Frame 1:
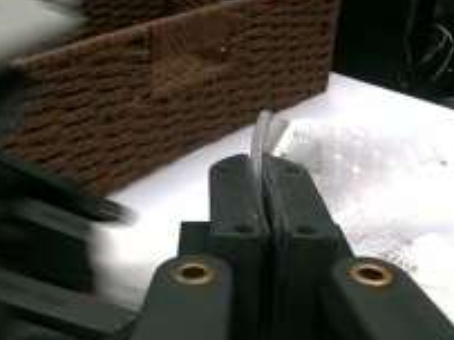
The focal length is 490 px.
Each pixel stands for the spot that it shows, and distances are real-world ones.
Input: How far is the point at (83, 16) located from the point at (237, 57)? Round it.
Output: Roughly 25 cm in a straight line.
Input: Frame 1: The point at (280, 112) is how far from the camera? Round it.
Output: I'd estimate 48 cm.
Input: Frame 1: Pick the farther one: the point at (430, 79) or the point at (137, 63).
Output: Looks like the point at (430, 79).
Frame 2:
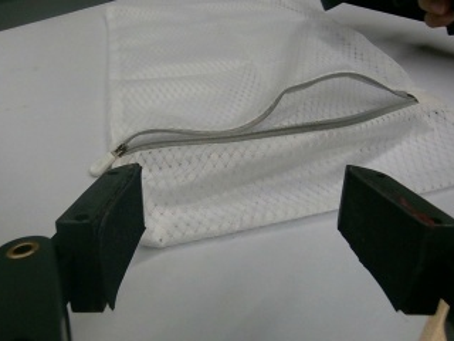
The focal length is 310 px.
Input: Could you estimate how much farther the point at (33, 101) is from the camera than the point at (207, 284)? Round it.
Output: Around 10 cm deeper.
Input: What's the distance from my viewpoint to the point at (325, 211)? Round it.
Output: I'd estimate 19 cm.
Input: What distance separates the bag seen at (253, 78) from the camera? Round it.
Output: Somewhere near 30 cm.
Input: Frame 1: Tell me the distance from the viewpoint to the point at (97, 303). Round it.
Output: Its depth is about 11 cm.
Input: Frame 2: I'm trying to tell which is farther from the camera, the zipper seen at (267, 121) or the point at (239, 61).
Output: The point at (239, 61) is deeper.
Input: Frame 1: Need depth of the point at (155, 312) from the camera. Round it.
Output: Close to 8 cm.
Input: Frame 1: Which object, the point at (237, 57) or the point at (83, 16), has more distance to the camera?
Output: The point at (83, 16), by depth.
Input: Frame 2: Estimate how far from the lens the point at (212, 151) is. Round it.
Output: About 22 cm.
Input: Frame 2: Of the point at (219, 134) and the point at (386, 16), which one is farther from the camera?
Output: The point at (386, 16).
